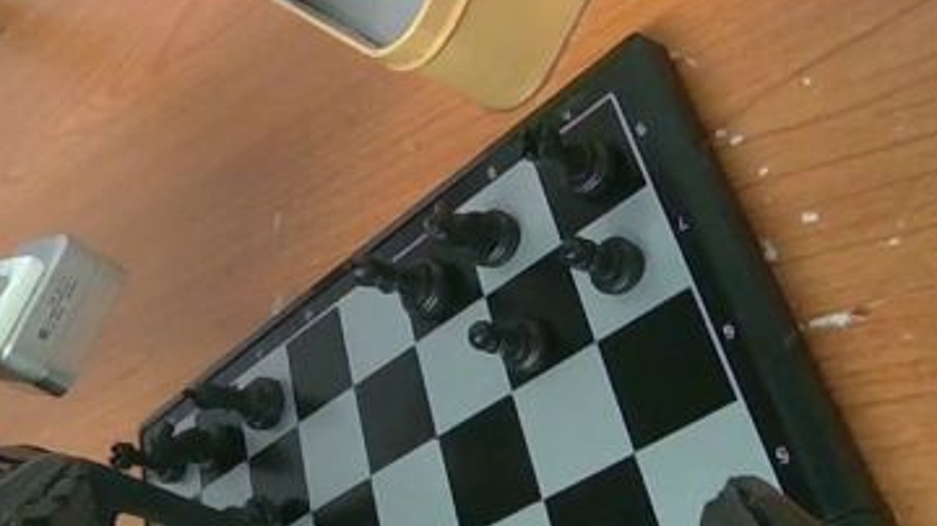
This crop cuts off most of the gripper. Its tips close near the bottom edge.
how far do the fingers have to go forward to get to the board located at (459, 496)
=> 14.8 cm
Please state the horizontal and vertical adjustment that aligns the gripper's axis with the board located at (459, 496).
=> right: 1.6 cm, down: 14.8 cm
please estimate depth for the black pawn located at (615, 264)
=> 26.7 cm
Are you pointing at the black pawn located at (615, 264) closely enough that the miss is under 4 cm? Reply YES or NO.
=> NO
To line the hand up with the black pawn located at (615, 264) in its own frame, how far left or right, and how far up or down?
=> right: 5.5 cm, down: 7.3 cm
